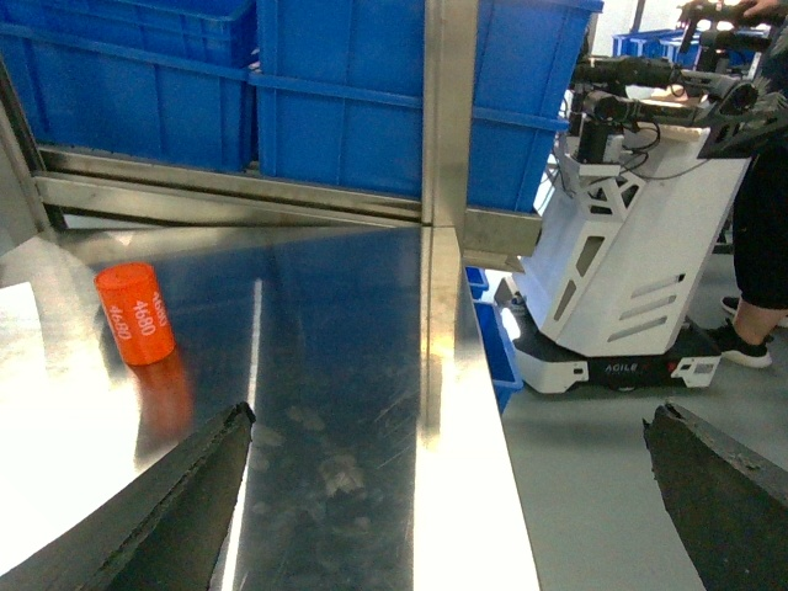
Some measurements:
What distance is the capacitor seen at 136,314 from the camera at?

The distance between the lens and the capacitor seen at 136,314 is 42.5 centimetres.

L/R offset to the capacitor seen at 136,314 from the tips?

Lining my fingers up with the capacitor seen at 136,314 takes a sideways move of 24.2 centimetres to the left.

